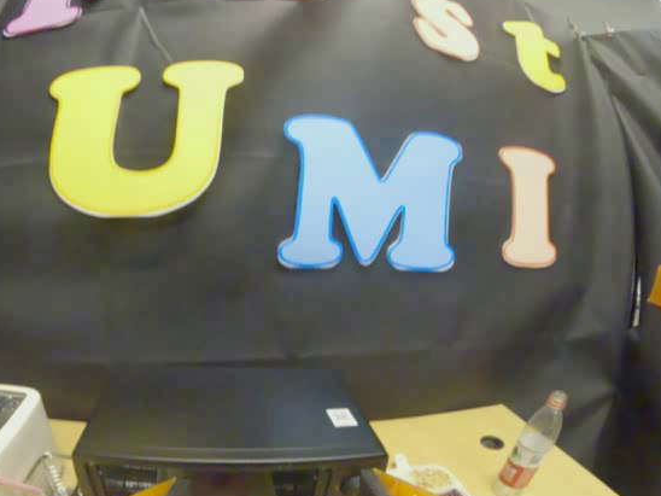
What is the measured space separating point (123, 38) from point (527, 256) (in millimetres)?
1007

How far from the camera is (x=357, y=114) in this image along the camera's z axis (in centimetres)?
70.1

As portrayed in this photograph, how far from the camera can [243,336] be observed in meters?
0.670

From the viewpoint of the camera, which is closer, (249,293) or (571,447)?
(249,293)

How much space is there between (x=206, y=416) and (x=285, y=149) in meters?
0.514

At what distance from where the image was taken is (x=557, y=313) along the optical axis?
88.4 cm

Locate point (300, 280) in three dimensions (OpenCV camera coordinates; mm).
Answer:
(-53, 67, 697)

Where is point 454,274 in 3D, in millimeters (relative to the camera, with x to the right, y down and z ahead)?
(262, 56, 785)

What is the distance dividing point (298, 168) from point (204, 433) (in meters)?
0.514

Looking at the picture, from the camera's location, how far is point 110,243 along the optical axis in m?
0.584

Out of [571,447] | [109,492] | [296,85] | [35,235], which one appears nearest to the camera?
[109,492]

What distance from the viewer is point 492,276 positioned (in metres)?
0.813

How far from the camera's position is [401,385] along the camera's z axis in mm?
778

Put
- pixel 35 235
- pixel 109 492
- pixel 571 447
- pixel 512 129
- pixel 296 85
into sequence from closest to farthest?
pixel 109 492
pixel 35 235
pixel 296 85
pixel 512 129
pixel 571 447

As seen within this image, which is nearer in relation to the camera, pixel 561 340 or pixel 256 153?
pixel 256 153

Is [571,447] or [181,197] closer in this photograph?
[181,197]

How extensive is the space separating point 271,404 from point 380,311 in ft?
1.133

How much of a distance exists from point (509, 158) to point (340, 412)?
2.294ft

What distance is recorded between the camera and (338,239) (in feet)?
2.346

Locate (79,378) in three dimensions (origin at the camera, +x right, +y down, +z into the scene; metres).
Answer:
(-0.472, 0.268, 0.575)

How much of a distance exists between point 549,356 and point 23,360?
49.38 inches

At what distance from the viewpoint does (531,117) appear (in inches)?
31.55

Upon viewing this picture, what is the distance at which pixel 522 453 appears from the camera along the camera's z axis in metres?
0.481
